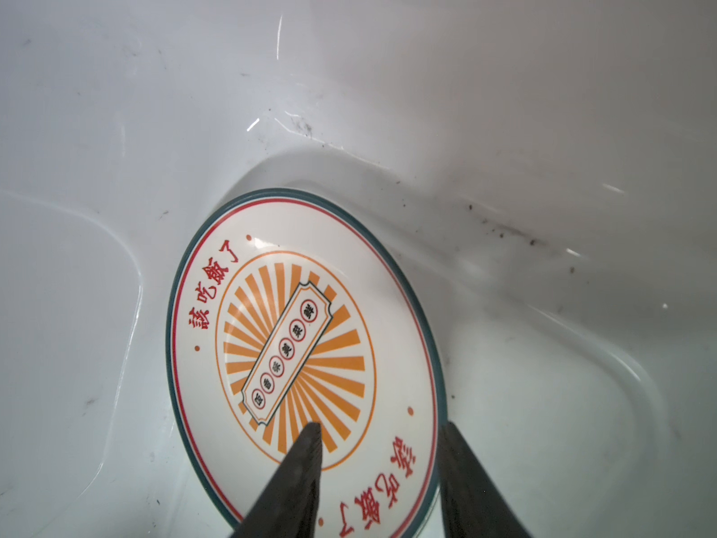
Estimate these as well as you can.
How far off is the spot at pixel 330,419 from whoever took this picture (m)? 0.155 m
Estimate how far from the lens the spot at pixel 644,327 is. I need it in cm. 9.3 cm
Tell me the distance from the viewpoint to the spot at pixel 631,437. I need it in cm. 9.6 cm
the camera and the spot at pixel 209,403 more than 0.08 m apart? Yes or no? yes
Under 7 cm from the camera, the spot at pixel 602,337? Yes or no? no
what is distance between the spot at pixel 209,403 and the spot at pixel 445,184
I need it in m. 0.184 m
